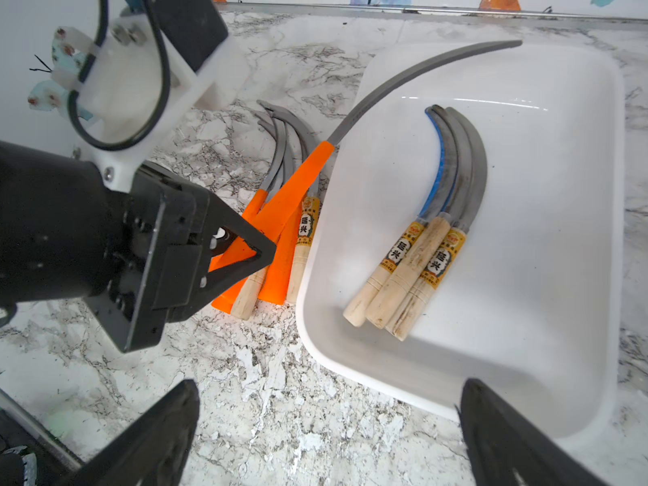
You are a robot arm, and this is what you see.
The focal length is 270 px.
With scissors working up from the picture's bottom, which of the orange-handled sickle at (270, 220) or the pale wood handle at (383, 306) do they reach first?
The pale wood handle
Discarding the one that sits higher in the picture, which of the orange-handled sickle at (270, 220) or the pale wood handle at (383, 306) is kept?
The pale wood handle
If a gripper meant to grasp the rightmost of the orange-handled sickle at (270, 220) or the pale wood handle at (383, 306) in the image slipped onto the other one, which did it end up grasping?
The orange-handled sickle
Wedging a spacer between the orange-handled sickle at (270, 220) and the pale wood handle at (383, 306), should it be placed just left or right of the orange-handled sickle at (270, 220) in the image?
Right
